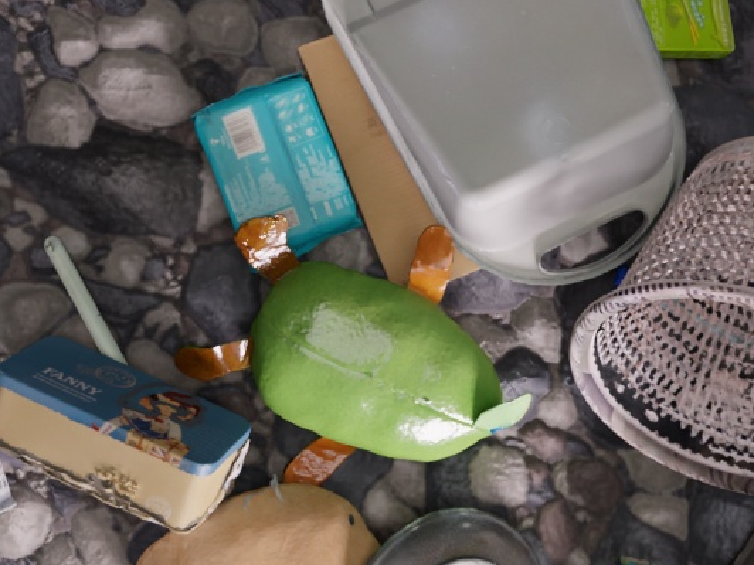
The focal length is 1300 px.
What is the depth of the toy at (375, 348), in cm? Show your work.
Edge pixels: (174, 362), (492, 364)
Real size: about 23.1 cm
Size in pixels = sqrt((492 - 174)^2 + (364 - 362)^2) = 318 px
Distance = focal length * real size / size in pixels = 1300 * 23.1 / 318 = 94.4 cm
